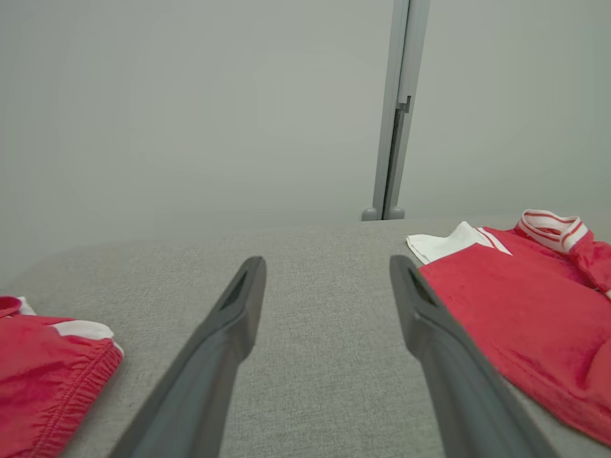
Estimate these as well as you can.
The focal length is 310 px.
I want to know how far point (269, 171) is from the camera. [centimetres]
72.9
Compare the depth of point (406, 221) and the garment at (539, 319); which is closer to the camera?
garment at (539, 319)
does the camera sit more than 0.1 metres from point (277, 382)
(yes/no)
Yes.
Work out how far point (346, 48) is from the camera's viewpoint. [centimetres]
62.6
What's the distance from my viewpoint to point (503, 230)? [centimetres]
42.0
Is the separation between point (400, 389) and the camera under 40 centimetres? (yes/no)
Yes.
